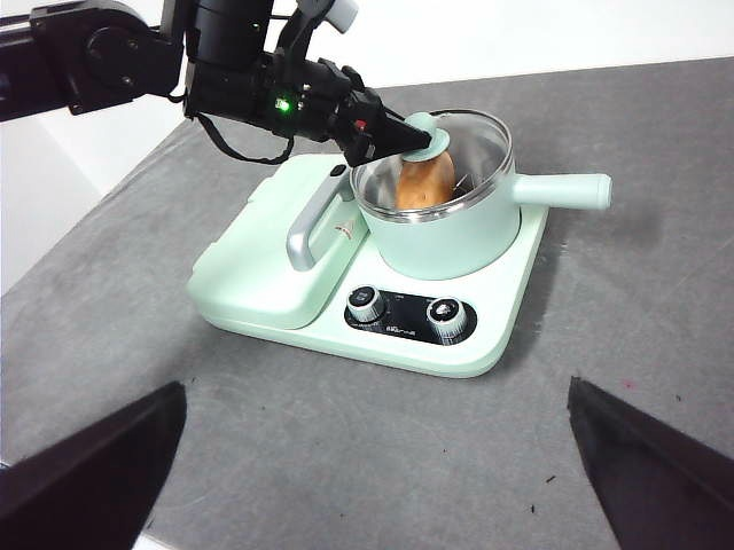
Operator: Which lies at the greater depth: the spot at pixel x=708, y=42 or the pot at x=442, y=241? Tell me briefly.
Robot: The spot at pixel x=708, y=42.
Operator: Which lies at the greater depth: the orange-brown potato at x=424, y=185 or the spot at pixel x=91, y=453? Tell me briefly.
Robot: The orange-brown potato at x=424, y=185.
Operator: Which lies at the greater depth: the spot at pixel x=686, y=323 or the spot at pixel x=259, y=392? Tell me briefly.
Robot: The spot at pixel x=259, y=392.
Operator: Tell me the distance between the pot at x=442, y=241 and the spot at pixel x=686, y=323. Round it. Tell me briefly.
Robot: Straight line: 23 centimeters.
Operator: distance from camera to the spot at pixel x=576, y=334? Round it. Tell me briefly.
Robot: Roughly 49 centimeters.
